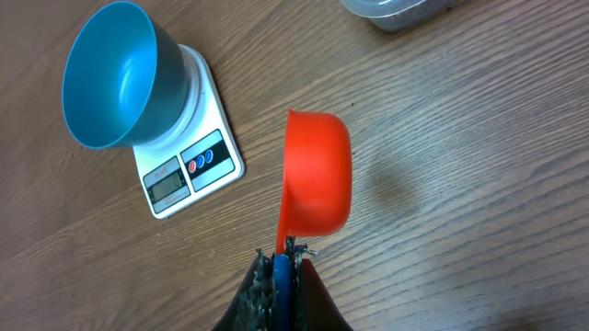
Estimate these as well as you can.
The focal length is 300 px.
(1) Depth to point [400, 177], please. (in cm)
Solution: Somewhere near 28.1 centimeters.
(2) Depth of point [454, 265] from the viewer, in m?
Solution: 0.254 meters or so.
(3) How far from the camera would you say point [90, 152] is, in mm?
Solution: About 499 millimeters.
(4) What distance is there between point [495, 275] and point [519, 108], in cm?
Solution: Best guess: 13.9 centimeters.
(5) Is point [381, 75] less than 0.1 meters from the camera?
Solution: nope
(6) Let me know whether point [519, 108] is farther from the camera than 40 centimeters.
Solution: nope
